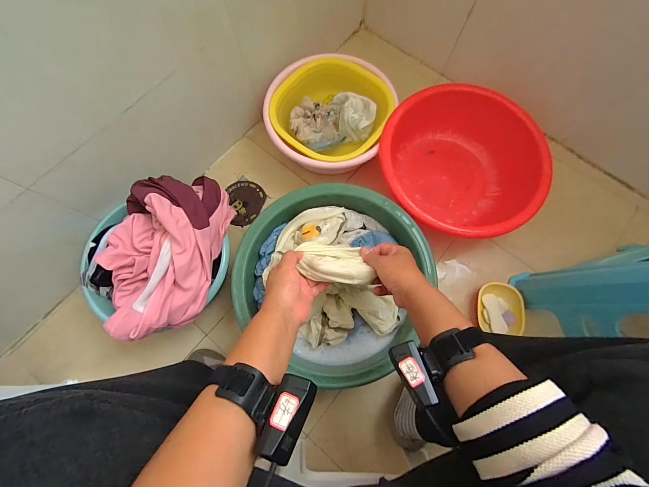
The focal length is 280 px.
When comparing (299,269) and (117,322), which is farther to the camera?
(117,322)

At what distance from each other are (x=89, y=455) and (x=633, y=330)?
3.217 feet

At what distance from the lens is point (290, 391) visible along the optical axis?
0.266 meters

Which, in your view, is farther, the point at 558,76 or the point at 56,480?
the point at 558,76

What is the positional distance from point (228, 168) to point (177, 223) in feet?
1.074

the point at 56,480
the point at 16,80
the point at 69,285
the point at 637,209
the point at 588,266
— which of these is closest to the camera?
the point at 56,480

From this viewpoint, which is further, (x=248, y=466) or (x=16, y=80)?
(x=16, y=80)

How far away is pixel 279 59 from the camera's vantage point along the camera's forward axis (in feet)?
2.663

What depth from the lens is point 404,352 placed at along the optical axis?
1.086ft

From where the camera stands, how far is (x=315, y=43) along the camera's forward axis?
0.834 meters

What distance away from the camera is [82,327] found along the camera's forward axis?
650 millimetres

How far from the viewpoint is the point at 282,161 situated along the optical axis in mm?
756

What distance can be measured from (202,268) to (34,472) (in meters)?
0.330

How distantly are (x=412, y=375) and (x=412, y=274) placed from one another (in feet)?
0.415

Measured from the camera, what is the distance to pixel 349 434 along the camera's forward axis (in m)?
0.577

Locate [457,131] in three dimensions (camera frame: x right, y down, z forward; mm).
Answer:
(364, -306, 768)

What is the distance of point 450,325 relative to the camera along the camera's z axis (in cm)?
31.9

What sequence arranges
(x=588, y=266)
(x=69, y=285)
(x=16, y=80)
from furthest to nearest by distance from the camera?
1. (x=69, y=285)
2. (x=588, y=266)
3. (x=16, y=80)

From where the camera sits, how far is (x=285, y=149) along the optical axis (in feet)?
2.097

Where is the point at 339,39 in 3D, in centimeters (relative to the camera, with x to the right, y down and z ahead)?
(4.5, -62.9, 86.5)

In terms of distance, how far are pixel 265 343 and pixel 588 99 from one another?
2.978 feet

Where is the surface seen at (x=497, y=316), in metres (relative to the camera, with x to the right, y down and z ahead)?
(0.387, 0.163, 0.629)

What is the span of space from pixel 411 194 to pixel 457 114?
24.7cm
